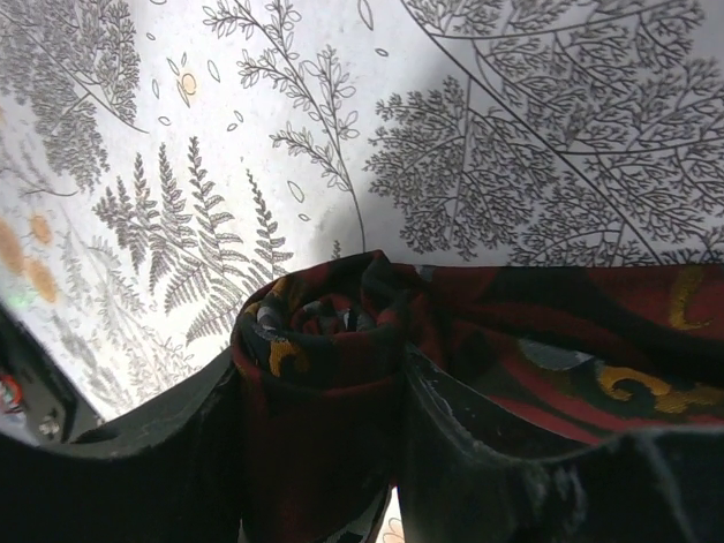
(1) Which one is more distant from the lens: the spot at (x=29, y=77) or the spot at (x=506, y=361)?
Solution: Comparing the spot at (x=506, y=361) and the spot at (x=29, y=77), the more distant object is the spot at (x=29, y=77).
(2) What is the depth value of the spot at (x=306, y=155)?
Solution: The spot at (x=306, y=155) has a depth from the camera of 16.3 cm.
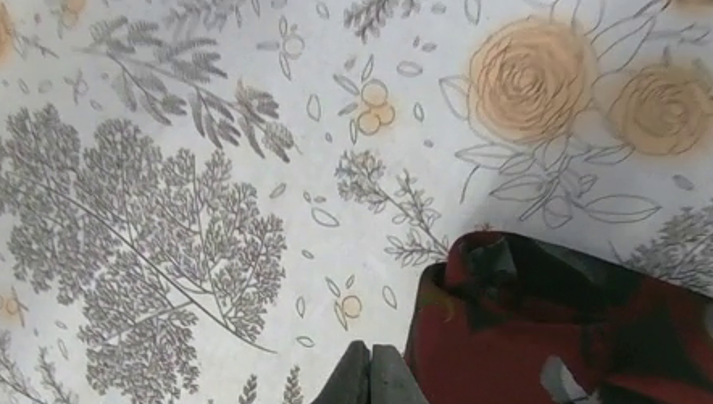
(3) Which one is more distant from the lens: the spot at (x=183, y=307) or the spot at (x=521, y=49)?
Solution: Comparing the spot at (x=521, y=49) and the spot at (x=183, y=307), the more distant object is the spot at (x=183, y=307).
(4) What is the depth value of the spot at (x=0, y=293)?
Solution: The spot at (x=0, y=293) has a depth from the camera of 30.0 cm.
